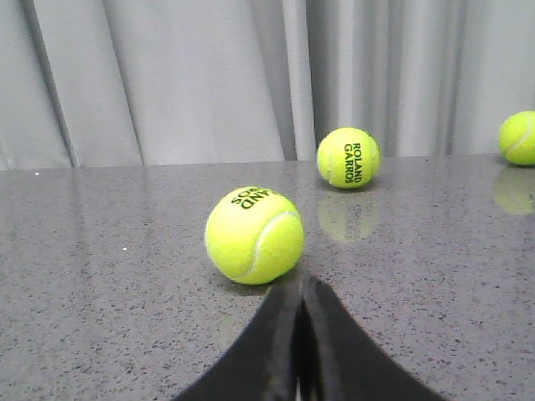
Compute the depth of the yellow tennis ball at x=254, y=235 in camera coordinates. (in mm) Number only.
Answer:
301
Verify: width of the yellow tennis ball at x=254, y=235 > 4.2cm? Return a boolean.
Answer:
true
